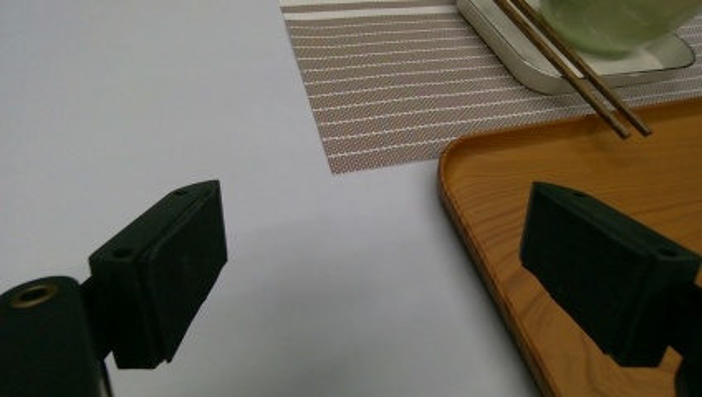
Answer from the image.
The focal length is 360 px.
**Question:** Out of point column 240, row 235 and the white table cover near column 166, row 106, which is closer in? Tell me briefly.
**Answer:** point column 240, row 235

**Question:** between point column 636, row 288 and point column 494, row 95 which is further from camera
Tell me briefly.
**Answer:** Probably point column 494, row 95.

**Question:** the depth at point column 252, row 30? Tell me briefly.
**Answer:** Roughly 259 millimetres from the viewpoint.

**Question:** For point column 235, row 205 and point column 350, row 139, which is farther from the camera? Tell me briefly.
**Answer:** Point column 350, row 139 is more distant.

**Question:** From the camera's point of view, is point column 666, row 177 more than 100 millimetres away? Answer yes or no.
**Answer:** Yes.

